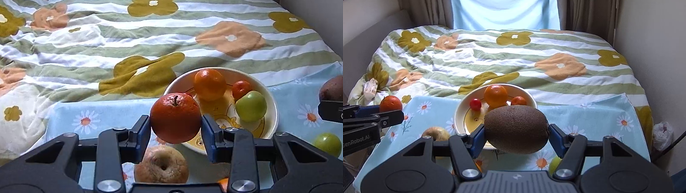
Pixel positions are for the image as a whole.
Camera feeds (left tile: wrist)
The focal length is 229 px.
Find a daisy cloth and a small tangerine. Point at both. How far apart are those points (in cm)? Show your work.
Daisy cloth: at (107, 116), depth ≈ 39.6 cm
Small tangerine: at (241, 90), depth ≈ 40.0 cm
Offset across the image ≈ 24.8 cm
Depth offset = 40.0 − 39.6 = 0.4 cm
Straight-line distance = √(offset across the image² + depth offset²) = √(24.8² + 0.4²) = 24.8 cm
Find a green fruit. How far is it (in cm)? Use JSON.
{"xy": [328, 144], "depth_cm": 28.4}
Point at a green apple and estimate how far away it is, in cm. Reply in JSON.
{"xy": [251, 105], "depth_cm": 35.4}
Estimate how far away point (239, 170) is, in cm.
7.1
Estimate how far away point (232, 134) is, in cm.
10.4
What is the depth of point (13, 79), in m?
0.740
